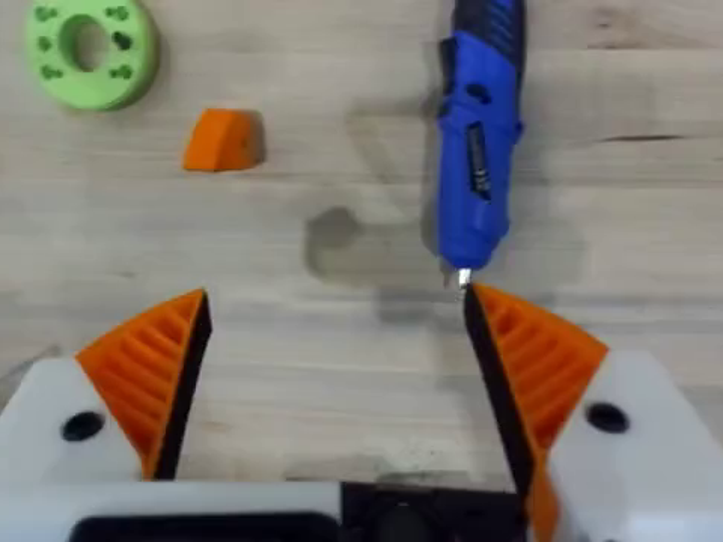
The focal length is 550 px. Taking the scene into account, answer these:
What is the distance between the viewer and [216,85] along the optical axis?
38.7cm

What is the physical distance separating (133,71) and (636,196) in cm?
35.9

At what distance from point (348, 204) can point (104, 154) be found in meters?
0.187

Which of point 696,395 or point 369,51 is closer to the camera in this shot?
point 369,51

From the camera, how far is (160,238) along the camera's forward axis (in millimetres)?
415

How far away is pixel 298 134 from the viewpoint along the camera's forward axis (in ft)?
1.292

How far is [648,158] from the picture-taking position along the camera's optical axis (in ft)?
1.281

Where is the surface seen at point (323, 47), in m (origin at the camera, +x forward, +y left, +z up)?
(0.380, 0.027, 0.156)

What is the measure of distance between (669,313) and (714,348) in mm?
43

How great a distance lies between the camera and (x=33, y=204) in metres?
0.411

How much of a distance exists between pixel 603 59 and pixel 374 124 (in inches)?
6.21

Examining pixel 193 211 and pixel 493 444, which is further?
pixel 493 444

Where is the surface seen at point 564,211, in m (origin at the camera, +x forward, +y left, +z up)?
(0.400, -0.143, 0.042)

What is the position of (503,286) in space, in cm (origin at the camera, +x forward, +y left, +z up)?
(41.4, -10.4, -1.2)

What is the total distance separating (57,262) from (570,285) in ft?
1.284

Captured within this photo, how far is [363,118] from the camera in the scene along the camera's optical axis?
0.390 meters

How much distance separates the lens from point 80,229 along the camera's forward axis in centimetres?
41.5

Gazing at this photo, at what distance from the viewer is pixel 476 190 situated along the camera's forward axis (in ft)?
1.162

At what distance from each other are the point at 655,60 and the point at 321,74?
0.734 feet

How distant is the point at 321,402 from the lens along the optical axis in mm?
441

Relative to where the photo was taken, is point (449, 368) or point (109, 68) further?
point (449, 368)
